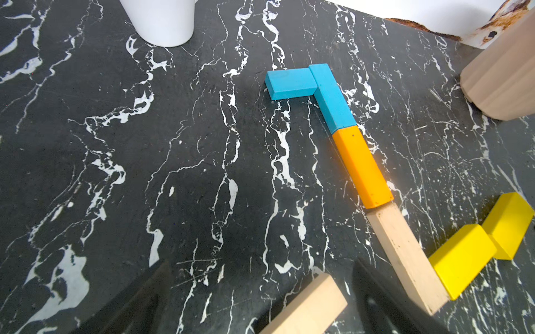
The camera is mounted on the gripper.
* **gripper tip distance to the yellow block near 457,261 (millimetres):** 215
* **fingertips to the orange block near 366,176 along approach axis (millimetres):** 108
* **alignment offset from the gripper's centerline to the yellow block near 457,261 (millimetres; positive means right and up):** (192, -76)
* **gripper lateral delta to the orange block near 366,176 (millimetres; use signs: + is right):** 110
